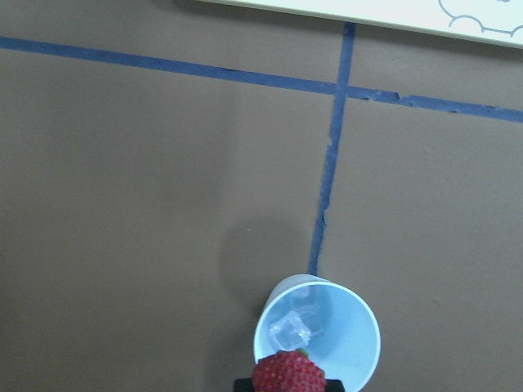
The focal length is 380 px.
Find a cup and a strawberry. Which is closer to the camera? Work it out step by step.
Cup: at (347, 339), depth ≈ 27.0 cm
Strawberry: at (288, 374), depth ≈ 14.3 cm
Compare the depths: 14.3 < 27.0
Answer: strawberry
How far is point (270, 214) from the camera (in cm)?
31.8
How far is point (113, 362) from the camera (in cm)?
31.3
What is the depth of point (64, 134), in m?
0.315
